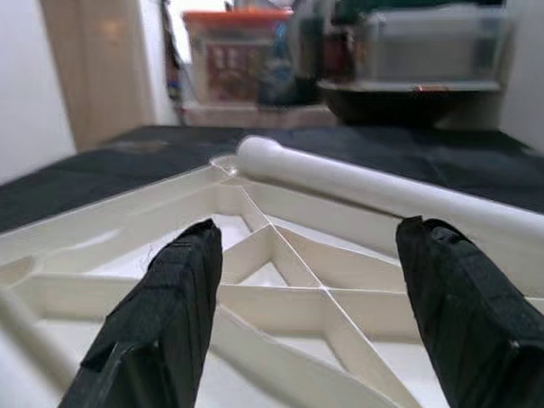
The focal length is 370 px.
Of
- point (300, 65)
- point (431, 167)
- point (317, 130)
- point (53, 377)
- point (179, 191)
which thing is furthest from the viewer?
point (300, 65)

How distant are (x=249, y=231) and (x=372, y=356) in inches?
7.35

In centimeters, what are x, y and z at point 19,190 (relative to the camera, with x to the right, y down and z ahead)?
(-33.9, -1.8, 49.2)

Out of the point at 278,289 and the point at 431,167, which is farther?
the point at 431,167

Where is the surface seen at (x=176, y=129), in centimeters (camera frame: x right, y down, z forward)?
(-21.4, -16.8, 81.9)

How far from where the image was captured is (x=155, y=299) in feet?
0.226

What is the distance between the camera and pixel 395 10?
0.772m

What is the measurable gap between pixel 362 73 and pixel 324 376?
790 millimetres

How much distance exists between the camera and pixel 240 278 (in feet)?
0.898

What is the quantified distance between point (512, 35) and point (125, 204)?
31.43 inches

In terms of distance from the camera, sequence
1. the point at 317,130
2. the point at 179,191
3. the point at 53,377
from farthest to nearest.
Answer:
the point at 317,130
the point at 179,191
the point at 53,377

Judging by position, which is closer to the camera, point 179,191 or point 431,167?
point 179,191

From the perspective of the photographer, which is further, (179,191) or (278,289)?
(179,191)

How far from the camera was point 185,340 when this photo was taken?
0.071 meters

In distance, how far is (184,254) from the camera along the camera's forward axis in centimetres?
8.3

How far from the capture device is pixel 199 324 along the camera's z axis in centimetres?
8.1

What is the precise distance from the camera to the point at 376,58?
76.8 centimetres

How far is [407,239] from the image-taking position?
98mm

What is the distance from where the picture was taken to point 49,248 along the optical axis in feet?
0.984

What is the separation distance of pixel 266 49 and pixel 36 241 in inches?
38.31

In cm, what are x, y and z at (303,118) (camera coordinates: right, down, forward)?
(9.8, -27.1, 115.1)

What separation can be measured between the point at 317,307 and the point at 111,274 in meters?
0.165

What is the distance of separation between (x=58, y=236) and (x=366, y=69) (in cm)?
72.2
